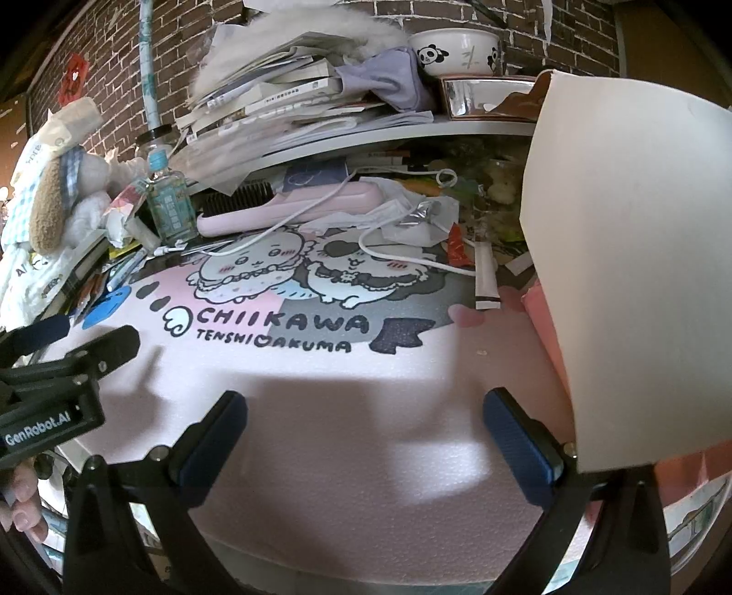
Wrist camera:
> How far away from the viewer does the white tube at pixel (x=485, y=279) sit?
Roughly 16.4 cm.
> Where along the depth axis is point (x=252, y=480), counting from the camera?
I'd say 9.4 cm.
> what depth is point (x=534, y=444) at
I'd estimate 6.7 cm.
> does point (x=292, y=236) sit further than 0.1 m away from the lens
yes
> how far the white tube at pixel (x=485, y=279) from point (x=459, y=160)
Roughly 22.0 cm in a straight line.
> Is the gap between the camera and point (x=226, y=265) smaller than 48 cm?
yes
